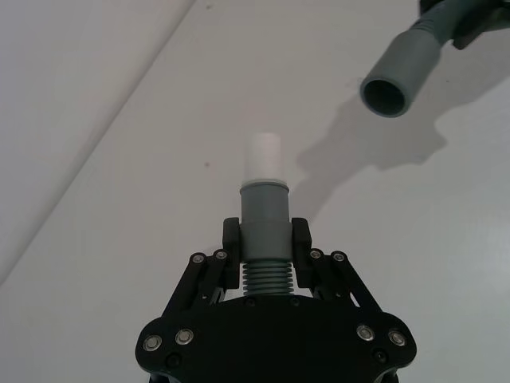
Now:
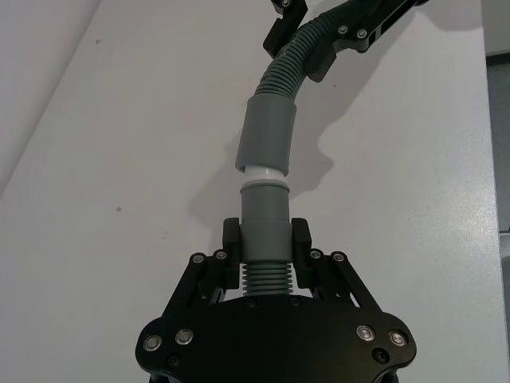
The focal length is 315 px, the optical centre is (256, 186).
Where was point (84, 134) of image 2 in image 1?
[183, 89]
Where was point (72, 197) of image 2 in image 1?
[165, 144]
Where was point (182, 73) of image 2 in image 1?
[282, 44]
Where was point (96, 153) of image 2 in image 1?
[191, 108]
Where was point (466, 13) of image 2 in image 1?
out of view
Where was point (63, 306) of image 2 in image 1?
[145, 236]
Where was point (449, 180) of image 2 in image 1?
out of view
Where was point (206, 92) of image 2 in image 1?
[304, 66]
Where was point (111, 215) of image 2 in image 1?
[196, 165]
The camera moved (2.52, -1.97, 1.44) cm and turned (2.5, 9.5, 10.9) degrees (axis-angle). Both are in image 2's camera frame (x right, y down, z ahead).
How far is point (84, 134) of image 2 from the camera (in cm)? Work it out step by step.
In image 1: (183, 89)
Lens distortion: small
With the camera's turn undone = (183, 89) rotated by (-2.5, -9.5, -10.9) degrees = (110, 120)
Parallax in x = 110 - 84 = 26 px
Pixels from centre = 110 - 256 = -146 px
Depth = (focal length × move right - pixels from centre × move ahead) / parallax = (315 × 2.52 - (-146) × 1.44) / 26 = (793.8 - (-210.24)) / 26 = 1004.04 / 26 = 38.6 cm
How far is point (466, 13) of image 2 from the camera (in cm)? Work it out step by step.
In image 1: out of view, so can't triangulate
Estimated depth ≈ 30.3 cm
